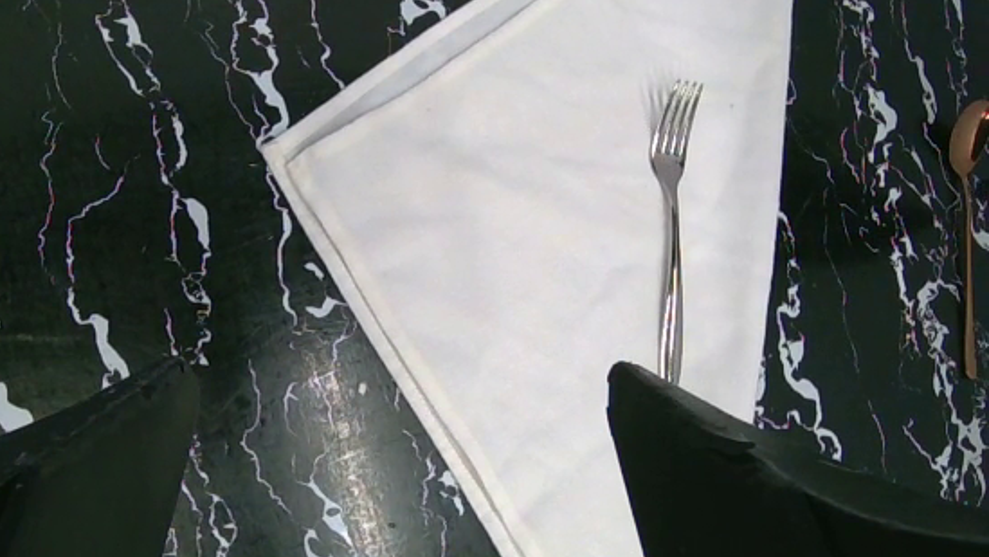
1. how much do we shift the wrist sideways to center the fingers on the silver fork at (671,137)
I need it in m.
It's 0.165 m to the right.
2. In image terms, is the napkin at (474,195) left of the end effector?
No
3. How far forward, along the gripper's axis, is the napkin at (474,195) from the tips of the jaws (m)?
I'd say 0.219 m.
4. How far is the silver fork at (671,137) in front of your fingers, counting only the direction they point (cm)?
28.3 cm ahead.
